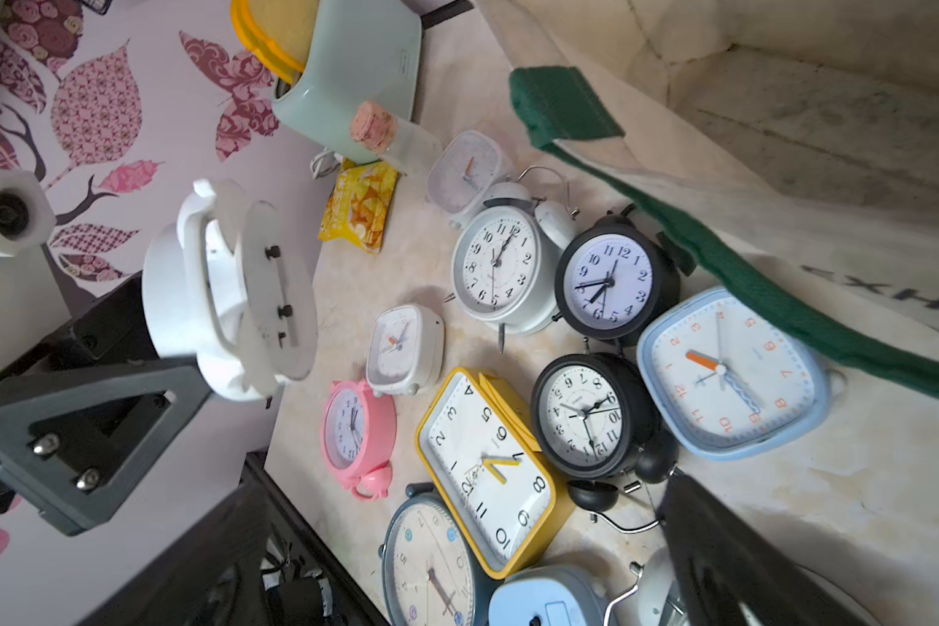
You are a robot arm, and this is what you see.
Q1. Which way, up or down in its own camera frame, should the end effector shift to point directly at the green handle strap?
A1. Up.

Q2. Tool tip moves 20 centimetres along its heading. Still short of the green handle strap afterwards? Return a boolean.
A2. False

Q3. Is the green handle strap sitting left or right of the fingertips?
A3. Right.

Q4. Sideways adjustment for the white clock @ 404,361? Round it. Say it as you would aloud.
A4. Left seven centimetres.

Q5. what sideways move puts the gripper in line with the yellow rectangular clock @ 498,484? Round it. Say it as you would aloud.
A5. Right three centimetres.

